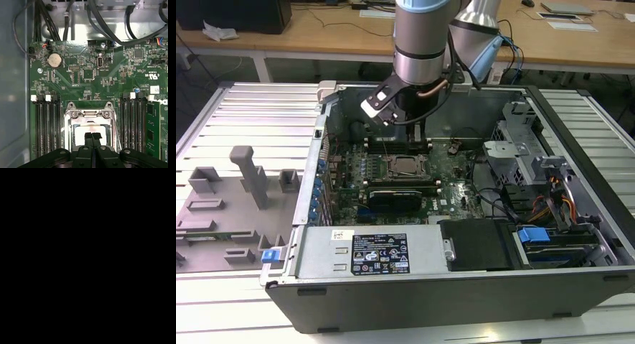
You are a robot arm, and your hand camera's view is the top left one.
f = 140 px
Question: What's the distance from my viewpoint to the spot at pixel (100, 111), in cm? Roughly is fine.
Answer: About 20 centimeters.

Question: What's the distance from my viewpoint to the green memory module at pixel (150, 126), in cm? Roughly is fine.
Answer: About 18 centimeters.

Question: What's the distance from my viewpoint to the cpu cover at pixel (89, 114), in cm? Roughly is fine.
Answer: About 20 centimeters.

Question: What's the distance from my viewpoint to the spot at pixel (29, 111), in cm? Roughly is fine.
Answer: About 21 centimeters.

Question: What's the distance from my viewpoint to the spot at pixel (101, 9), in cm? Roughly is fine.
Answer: About 22 centimeters.

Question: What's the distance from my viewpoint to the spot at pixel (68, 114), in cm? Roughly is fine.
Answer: About 20 centimeters.

